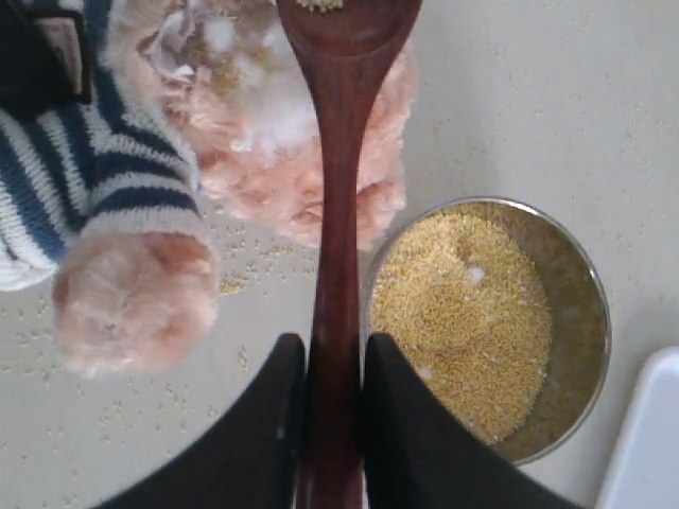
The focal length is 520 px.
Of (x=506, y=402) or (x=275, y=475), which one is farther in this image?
(x=506, y=402)

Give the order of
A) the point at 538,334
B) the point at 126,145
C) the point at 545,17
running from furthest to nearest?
1. the point at 545,17
2. the point at 538,334
3. the point at 126,145

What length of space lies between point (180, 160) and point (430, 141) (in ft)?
0.671

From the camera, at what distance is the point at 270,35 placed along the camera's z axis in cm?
17.6

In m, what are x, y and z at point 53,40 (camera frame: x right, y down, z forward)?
(-0.096, -0.065, 0.179)

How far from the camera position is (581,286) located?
0.956 feet

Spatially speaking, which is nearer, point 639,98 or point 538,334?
point 538,334

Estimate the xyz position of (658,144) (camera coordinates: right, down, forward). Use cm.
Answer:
(23.6, -6.4, 38.8)

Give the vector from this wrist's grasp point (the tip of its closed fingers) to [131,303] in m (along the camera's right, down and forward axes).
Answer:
(-0.051, -0.014, 0.012)

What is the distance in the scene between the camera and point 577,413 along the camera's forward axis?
277 millimetres

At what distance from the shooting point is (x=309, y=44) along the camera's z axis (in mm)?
124

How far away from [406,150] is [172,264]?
0.737 ft

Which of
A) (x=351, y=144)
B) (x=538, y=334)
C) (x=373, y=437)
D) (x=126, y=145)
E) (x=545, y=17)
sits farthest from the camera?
(x=545, y=17)

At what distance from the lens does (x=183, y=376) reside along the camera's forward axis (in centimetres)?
29.6

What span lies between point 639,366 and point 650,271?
66 millimetres

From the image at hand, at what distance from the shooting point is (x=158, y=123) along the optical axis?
177mm

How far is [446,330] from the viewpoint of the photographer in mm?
292

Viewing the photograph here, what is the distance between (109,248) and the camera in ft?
0.468

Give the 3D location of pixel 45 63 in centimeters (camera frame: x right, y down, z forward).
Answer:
(-9.8, -5.7, 17.7)

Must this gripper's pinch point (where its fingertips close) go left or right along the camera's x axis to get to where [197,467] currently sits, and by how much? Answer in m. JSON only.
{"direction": "left", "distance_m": 0.017}

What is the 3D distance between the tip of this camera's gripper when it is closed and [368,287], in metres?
0.144

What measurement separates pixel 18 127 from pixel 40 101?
0.012m

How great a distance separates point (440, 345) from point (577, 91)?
0.218 metres

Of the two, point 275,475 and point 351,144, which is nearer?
point 275,475

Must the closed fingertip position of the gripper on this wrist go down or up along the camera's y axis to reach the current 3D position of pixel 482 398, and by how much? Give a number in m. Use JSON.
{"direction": "down", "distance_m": 0.059}

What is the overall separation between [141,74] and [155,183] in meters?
0.038

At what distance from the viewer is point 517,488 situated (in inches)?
2.49
